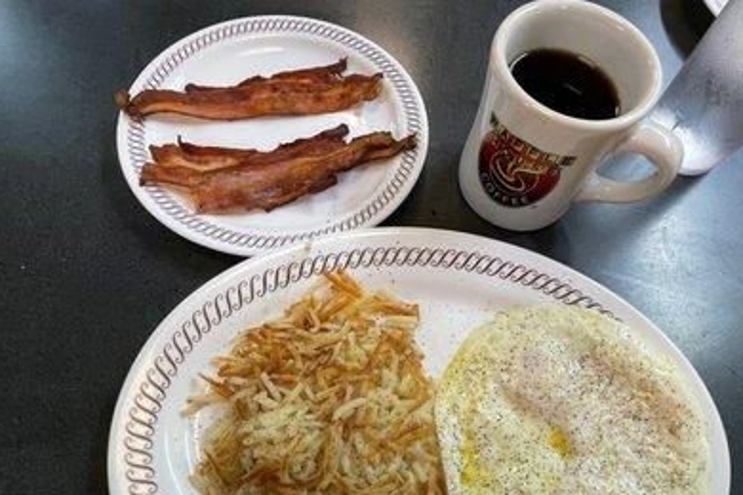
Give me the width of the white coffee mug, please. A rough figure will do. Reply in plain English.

It's about 0.10 m across.

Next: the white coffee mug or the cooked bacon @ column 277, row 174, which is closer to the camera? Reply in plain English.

Should be the white coffee mug.

